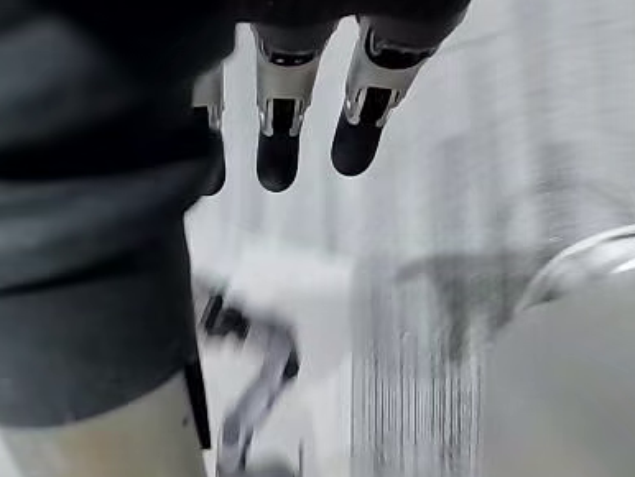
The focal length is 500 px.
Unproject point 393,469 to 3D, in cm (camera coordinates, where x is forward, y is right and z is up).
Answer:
(59.5, 9.0, -27.8)

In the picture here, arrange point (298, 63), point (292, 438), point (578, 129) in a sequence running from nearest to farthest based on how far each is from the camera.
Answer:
point (298, 63), point (292, 438), point (578, 129)

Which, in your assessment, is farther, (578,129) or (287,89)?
(578,129)

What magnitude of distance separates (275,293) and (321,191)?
0.27 metres

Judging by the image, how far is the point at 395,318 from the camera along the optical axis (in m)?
0.61

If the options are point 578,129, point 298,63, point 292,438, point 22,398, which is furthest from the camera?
point 578,129

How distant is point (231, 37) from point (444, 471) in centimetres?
60.8

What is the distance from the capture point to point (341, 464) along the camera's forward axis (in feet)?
1.77

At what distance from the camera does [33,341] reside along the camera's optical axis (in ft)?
0.16

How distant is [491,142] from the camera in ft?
1.90

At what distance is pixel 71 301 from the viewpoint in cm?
5.0

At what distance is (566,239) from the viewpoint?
542mm

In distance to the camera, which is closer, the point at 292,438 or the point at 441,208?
the point at 292,438

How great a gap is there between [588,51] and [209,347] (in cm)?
48.1

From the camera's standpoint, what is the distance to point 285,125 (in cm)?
16.6

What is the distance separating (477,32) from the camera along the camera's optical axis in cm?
59.1

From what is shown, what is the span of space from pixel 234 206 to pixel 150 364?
66.4cm

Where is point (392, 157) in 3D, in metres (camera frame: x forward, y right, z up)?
(0.624, 0.087, 0.097)

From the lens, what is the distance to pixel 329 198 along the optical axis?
65.5cm

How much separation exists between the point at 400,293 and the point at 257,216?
227 millimetres

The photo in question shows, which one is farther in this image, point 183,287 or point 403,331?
point 403,331

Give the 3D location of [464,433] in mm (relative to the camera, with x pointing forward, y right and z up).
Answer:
(567, 161, -219)

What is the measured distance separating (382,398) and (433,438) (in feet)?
0.23
